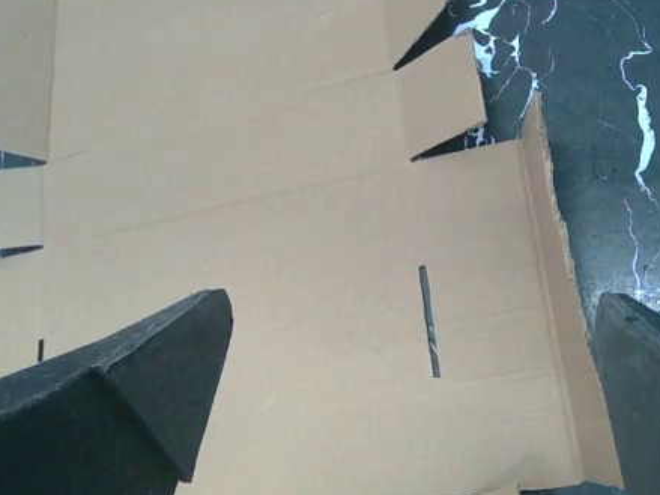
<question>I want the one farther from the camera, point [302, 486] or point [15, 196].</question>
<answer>Point [15, 196]</answer>
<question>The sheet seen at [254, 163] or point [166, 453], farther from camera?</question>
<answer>The sheet seen at [254, 163]</answer>
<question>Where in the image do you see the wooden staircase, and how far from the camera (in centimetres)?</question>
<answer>Not found</answer>
